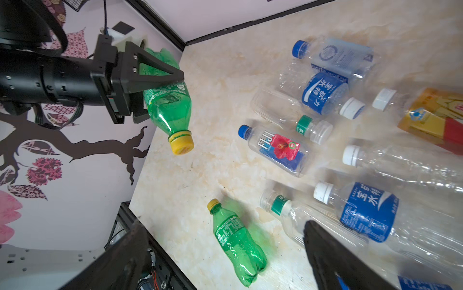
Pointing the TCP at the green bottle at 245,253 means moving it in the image down.
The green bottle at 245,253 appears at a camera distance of 30 cm.
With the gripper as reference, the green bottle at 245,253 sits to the right.
